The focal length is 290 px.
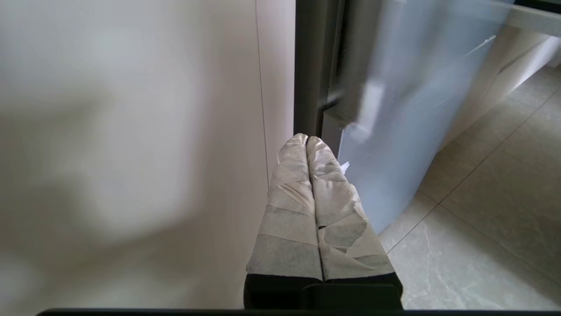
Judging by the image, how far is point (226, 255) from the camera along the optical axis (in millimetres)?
662

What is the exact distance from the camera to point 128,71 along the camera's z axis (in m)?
0.307

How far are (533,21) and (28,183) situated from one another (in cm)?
97.6

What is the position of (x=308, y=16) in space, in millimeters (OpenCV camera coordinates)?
(42, -212, 431)

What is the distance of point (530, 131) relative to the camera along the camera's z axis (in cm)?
170.5

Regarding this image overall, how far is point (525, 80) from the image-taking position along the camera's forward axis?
2034mm

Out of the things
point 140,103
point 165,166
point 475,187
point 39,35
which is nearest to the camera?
point 39,35

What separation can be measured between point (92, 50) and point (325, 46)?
0.313 m

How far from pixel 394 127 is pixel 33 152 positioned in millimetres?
627

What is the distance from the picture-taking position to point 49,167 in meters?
0.309

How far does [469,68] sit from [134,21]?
0.825 metres

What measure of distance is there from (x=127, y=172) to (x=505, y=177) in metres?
1.741

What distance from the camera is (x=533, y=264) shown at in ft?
3.856

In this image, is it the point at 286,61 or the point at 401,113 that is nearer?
the point at 286,61

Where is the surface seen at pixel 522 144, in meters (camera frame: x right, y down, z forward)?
(1.374, -0.084, 1.632)

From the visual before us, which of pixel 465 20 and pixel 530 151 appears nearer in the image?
pixel 465 20

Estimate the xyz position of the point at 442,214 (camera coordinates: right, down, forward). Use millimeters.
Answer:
(744, 255, 1322)

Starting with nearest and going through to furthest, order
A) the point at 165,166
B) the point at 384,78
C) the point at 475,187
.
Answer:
the point at 165,166 → the point at 384,78 → the point at 475,187

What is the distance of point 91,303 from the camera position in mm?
448

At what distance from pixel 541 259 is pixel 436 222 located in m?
0.411

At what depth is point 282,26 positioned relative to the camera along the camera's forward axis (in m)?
0.406

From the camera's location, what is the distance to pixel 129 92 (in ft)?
1.046
